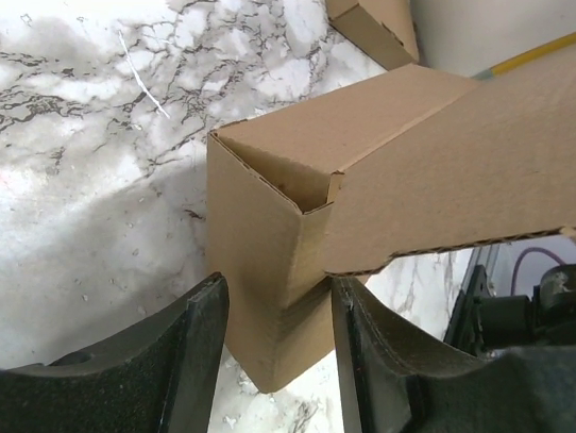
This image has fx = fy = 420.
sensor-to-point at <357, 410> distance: 85 mm
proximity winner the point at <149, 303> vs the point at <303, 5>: The point at <149, 303>
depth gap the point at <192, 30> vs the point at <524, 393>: 198 mm
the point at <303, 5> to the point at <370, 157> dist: 257 mm
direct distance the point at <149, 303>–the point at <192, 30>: 147 mm
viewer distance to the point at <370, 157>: 125 mm
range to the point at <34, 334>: 138 mm
